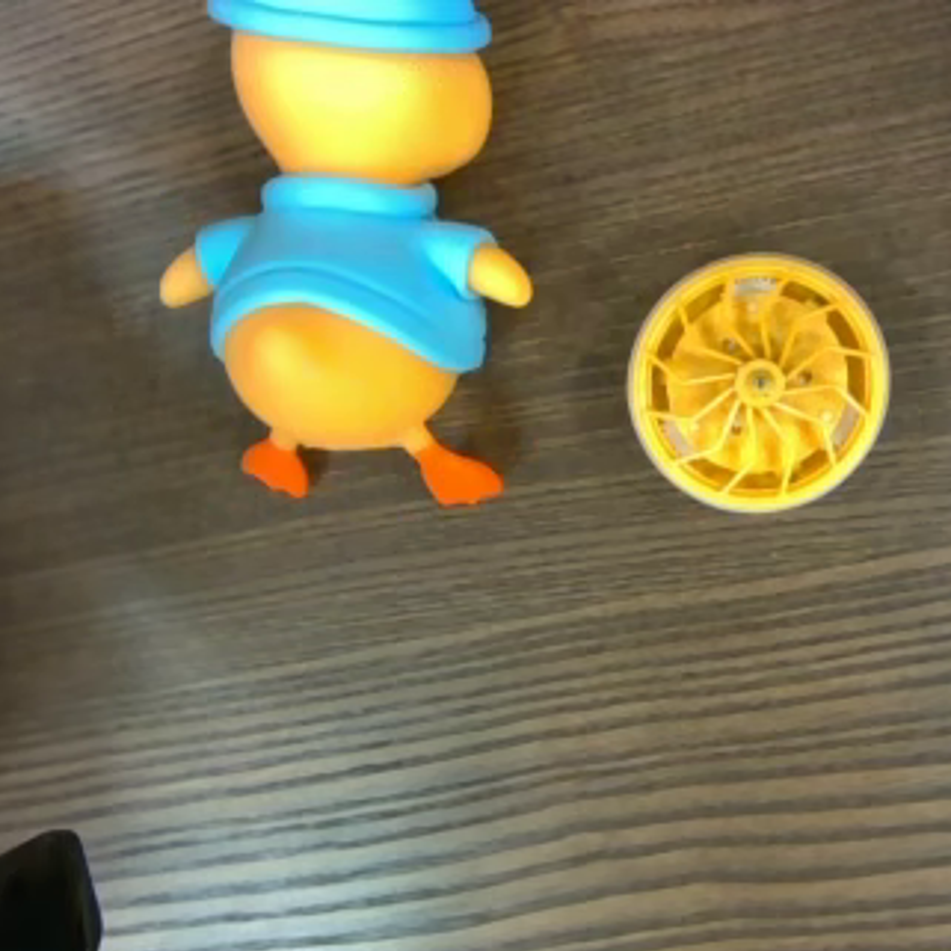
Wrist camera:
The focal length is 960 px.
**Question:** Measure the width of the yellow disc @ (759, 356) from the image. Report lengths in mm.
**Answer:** 51 mm

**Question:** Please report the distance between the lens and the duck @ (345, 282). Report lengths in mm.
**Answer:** 181 mm

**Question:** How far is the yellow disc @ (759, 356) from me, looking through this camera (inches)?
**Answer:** 7.5 in

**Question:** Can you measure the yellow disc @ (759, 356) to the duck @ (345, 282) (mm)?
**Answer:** 82 mm

